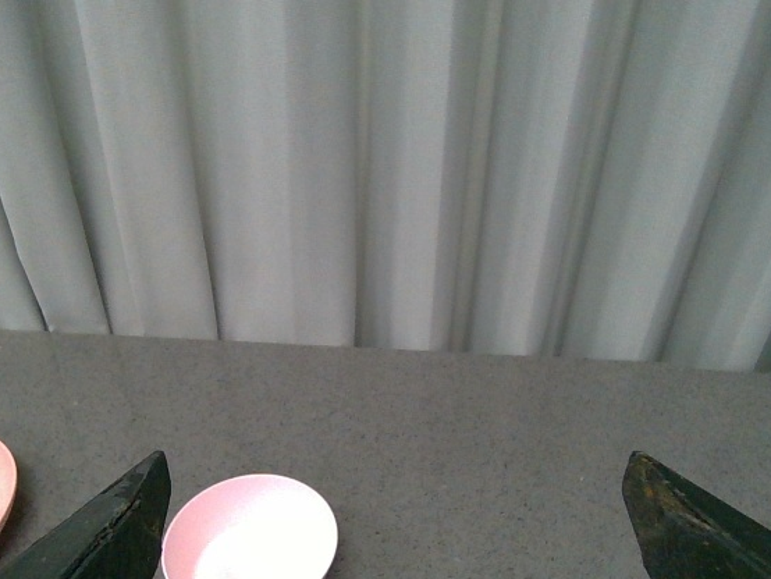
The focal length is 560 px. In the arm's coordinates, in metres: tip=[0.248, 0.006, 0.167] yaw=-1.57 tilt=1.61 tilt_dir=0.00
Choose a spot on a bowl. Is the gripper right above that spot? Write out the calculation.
Bowl: at (249, 556)
Going straight down, the gripper lands: below the image
Error right in the image ≈ -0.087 m
Error up in the image ≈ 0.224 m
Image right, in the arm's axes = (cos(yaw), sin(yaw)) = (cos(-1.57), sin(-1.57)) = (0.001, -1.000)
Image up, in the arm's axes = (-sin(yaw), cos(yaw)) = (1.000, 0.001)
Move = error right * image right + error up * image up = -0.087 * (0.001, -1.000) + 0.224 * (1.000, 0.001) = (0.224, 0.087) m
New position = tip + move = (0.248, 0.006) + (0.224, 0.087) = (0.472, 0.093) m
Distance to move = sqrt(0.224^2 + 0.087^2) = 0.240 m
Lined up (within 0.02 m)? 0.240 >= 0.02, so no
